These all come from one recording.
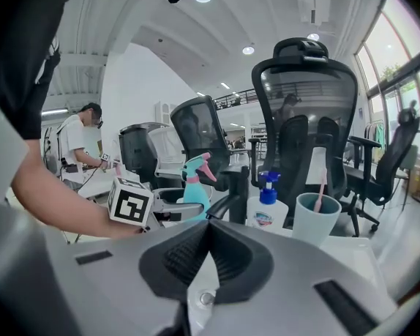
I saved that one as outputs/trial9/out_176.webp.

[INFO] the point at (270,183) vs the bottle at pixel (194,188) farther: bottle at pixel (194,188)
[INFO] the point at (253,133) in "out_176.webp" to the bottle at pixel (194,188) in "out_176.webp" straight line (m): 5.74
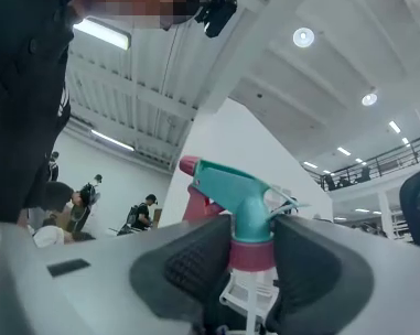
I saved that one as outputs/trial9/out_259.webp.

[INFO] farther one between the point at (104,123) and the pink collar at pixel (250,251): point at (104,123)
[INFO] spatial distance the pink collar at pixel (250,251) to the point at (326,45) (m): 4.62
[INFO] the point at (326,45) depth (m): 2.58
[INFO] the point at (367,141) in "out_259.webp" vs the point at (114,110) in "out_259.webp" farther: point at (367,141) in "out_259.webp"
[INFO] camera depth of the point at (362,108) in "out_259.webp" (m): 3.68
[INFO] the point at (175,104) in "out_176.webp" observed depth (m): 2.75
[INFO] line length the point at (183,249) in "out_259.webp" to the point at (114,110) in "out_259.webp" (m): 4.16
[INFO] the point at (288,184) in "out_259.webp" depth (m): 3.40
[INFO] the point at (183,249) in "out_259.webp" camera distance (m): 0.08
